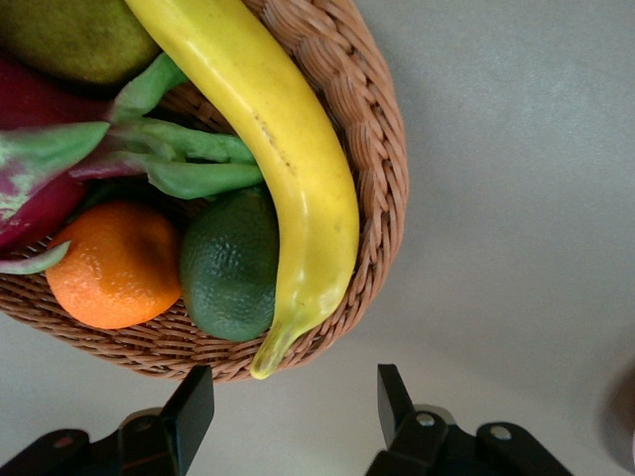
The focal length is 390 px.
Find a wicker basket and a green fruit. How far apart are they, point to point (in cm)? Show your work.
Wicker basket: pixel (324, 35), depth ≈ 14.5 cm
Green fruit: pixel (230, 248), depth ≈ 18.4 cm
Difference across the image ≈ 9.3 cm
Depth difference = 18.4 - 14.5 = 3.9 cm
Total distance = √(difference across the image² + depth difference²) = √(9.3² + 3.9²) = 10.1 cm
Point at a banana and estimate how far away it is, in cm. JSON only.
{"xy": [214, 39], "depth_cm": 15.1}
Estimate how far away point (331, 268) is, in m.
0.175
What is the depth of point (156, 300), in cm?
20.7
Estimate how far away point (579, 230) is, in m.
0.238
